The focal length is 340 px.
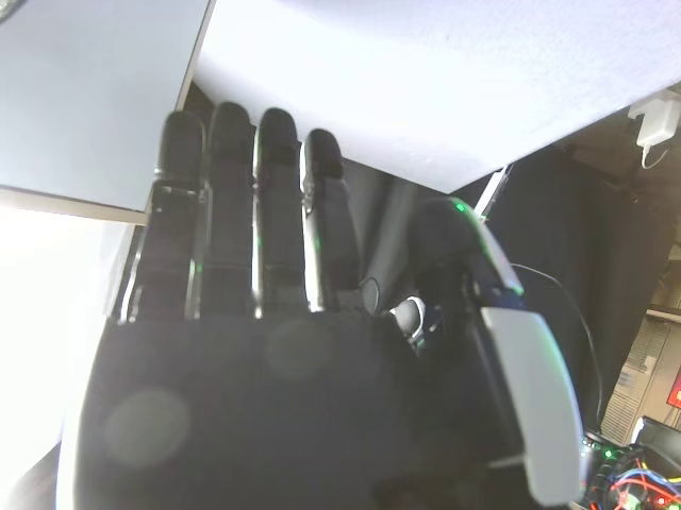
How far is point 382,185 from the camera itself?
811 mm

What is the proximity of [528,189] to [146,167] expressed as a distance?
31.24 inches

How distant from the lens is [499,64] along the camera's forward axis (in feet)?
0.941

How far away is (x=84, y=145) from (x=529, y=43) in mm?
342

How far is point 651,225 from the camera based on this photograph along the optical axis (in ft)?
2.804

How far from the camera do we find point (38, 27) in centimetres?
17.4

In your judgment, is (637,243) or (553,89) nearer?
(553,89)

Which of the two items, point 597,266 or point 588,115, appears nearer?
point 588,115

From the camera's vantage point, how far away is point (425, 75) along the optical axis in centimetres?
34.9

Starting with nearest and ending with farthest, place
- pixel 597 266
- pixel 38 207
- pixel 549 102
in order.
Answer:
1. pixel 38 207
2. pixel 549 102
3. pixel 597 266

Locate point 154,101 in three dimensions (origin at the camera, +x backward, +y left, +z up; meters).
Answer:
(-0.287, 0.163, 0.151)

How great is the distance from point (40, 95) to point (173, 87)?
0.437 feet

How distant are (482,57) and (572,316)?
711 mm

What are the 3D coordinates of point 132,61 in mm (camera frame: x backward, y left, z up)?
(-247, 160, 163)

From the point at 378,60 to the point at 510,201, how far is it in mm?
550

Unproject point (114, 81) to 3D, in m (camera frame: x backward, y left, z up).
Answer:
(-0.239, 0.168, 0.142)

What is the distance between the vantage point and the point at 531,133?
0.355 metres

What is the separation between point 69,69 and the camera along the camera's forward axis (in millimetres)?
202

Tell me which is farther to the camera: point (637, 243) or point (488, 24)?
point (637, 243)

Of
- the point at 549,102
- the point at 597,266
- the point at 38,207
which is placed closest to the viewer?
the point at 38,207

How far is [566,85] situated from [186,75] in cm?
34.2

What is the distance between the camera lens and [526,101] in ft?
1.031

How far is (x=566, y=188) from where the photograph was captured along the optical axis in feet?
2.671
